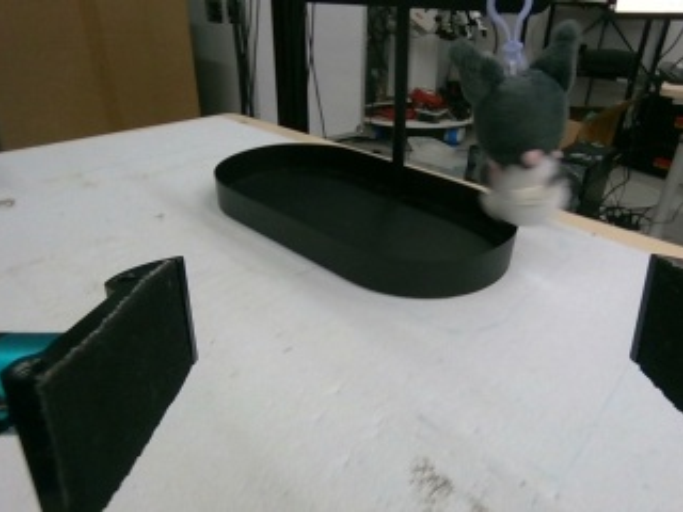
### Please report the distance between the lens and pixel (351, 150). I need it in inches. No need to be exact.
20 inches

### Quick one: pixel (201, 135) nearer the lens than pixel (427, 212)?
no

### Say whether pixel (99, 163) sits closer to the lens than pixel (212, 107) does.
yes

